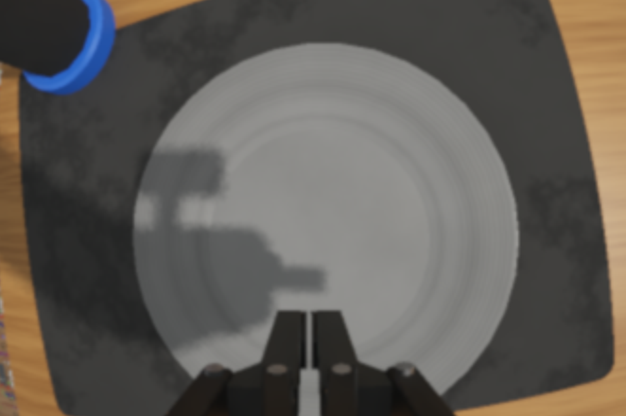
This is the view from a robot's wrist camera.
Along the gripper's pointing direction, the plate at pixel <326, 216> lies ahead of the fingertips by 12.8 cm.
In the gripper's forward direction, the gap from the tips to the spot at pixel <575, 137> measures 10.6 cm.
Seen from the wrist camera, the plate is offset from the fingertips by 1.1 cm to the right.
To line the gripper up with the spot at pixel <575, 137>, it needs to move 16.5 cm to the right.
